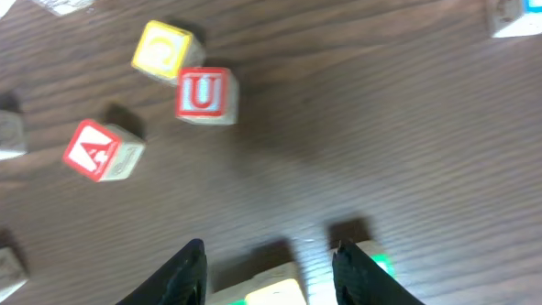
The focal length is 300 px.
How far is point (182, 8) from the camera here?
0.697 ft

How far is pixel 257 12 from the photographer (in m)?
0.21

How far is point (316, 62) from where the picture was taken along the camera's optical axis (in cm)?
20.3

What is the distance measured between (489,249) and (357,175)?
9.4cm

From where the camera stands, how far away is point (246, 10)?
0.684 ft

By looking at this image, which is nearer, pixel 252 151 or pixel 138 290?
pixel 138 290

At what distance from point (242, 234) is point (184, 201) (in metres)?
0.05

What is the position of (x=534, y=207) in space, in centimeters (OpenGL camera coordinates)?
(16.5, -3.5, -18.7)

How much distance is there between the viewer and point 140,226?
0.679 feet

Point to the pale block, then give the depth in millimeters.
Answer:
(260, 299), 168 millimeters

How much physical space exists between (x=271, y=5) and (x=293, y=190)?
12.9 cm

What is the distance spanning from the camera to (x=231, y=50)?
0.21 metres

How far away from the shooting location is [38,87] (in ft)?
0.72

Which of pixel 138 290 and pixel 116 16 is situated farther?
pixel 116 16

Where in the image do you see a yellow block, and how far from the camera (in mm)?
[165,49], 179 mm

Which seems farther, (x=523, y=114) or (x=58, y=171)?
(x=58, y=171)

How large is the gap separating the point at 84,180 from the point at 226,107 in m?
0.12

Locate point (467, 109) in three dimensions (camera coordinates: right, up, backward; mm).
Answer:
(127, 28, -193)

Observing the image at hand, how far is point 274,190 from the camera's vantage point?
0.658 ft
